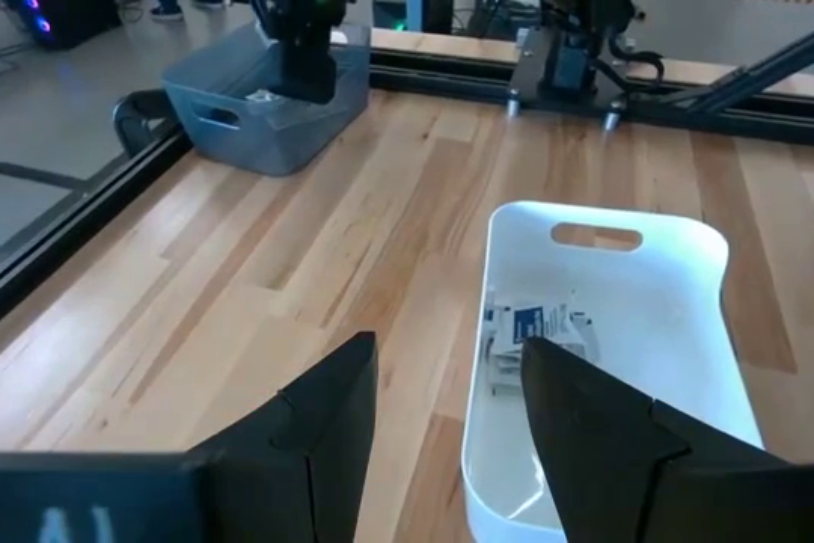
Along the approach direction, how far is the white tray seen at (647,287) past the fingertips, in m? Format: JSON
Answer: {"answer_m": 0.208}
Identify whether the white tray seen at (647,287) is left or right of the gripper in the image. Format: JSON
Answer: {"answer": "right"}
